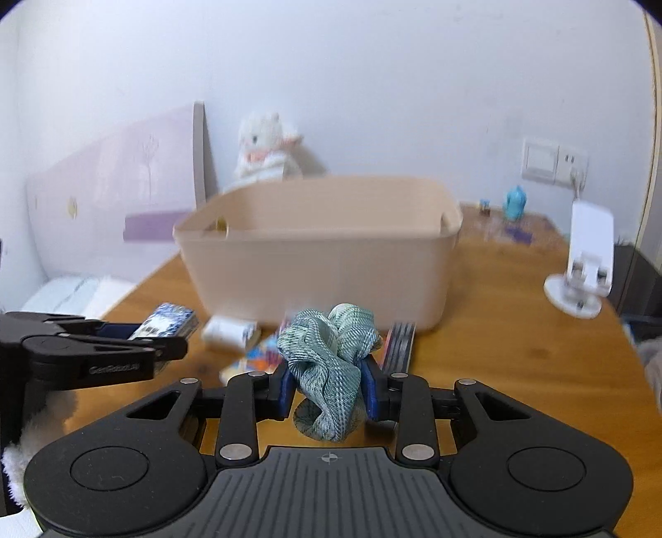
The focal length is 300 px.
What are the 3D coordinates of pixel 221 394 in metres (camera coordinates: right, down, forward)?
(-0.033, 0.032, 0.089)

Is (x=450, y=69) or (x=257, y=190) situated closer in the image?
(x=257, y=190)

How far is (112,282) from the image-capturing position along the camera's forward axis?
96.7 cm

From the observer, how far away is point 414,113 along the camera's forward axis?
54.9 centimetres

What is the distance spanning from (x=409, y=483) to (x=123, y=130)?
107.3 cm

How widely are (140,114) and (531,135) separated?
3.455 feet

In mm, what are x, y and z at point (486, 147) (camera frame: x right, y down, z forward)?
(333, -306, 537)

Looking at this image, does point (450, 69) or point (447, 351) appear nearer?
point (447, 351)

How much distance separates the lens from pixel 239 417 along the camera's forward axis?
71 mm

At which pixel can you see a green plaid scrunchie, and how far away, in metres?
(327, 352), 0.120 metres

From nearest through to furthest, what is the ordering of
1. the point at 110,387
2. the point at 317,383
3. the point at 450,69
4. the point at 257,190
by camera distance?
the point at 317,383
the point at 110,387
the point at 257,190
the point at 450,69

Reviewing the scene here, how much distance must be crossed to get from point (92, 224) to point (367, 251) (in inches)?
45.22

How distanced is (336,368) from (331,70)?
0.663 metres

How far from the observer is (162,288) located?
0.421 metres

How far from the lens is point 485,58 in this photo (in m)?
0.428

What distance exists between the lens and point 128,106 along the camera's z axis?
0.697 metres

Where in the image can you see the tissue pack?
(170, 323)

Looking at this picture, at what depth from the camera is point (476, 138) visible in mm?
535

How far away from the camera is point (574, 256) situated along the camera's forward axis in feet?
0.913
